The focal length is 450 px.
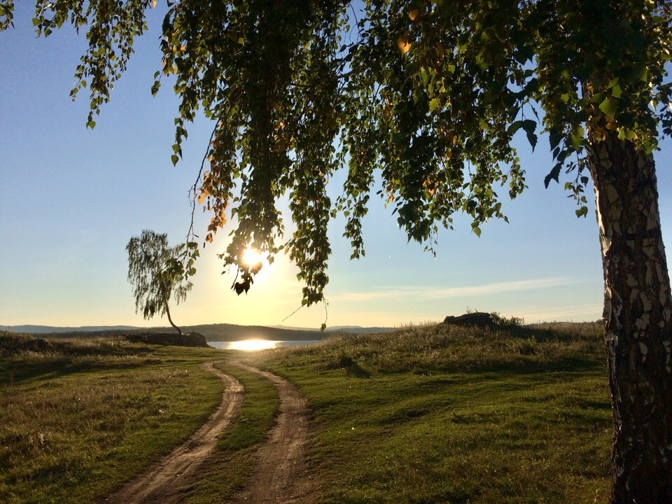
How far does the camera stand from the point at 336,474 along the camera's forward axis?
9.97 meters

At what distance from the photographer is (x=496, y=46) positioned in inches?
144

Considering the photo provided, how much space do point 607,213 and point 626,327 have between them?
1.65 metres

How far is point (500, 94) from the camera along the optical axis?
3.77 meters

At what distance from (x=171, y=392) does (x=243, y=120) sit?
16.9 m

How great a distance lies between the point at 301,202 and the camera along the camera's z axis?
7.43 m

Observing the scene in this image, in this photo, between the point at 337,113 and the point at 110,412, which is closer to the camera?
the point at 337,113

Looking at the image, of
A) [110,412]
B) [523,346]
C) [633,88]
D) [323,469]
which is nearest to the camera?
[633,88]

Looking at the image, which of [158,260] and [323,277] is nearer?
[323,277]

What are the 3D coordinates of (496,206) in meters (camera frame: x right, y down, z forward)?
(2.04, -0.57, 5.67)

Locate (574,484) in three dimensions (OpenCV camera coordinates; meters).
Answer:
(4.33, 4.23, 8.12)

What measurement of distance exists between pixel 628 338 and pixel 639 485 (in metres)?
2.08

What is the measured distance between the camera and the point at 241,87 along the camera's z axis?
21.9 ft

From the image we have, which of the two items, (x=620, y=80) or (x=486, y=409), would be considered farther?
(x=486, y=409)

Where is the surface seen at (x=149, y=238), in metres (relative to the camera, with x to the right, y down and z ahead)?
(-22.91, -1.68, 54.84)

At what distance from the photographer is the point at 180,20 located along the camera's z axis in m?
6.21

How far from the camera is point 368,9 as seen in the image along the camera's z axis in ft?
28.0

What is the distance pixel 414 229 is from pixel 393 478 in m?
6.18

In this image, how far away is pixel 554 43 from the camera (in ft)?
15.2

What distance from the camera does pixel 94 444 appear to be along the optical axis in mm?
13039

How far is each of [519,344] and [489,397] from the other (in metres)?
9.52

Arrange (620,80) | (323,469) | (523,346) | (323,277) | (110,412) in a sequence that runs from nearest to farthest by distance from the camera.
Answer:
1. (620,80)
2. (323,277)
3. (323,469)
4. (110,412)
5. (523,346)

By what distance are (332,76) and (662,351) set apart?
6.17 metres
